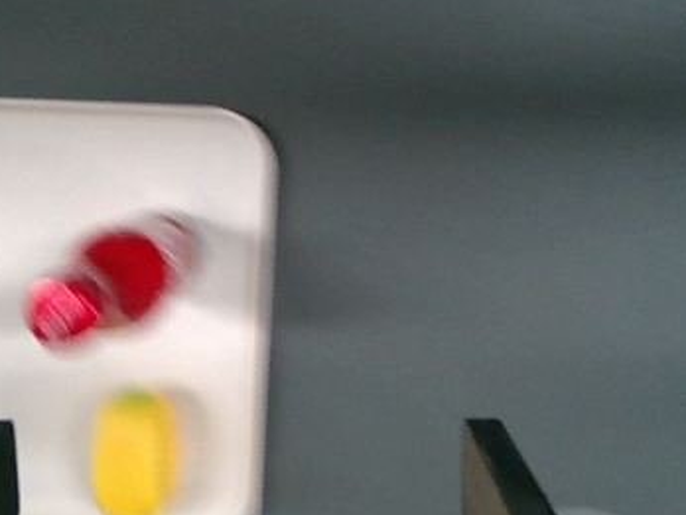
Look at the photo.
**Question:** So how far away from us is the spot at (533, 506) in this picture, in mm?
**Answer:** Roughly 113 mm.

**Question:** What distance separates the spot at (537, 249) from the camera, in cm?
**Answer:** 47.5 cm.

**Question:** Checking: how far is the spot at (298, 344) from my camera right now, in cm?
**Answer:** It's about 47.2 cm away.

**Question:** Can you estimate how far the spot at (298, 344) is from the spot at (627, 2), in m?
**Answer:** They're about 0.290 m apart.

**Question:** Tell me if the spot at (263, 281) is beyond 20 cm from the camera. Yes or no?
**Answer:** yes

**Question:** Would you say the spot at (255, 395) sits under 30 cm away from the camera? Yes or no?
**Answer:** no

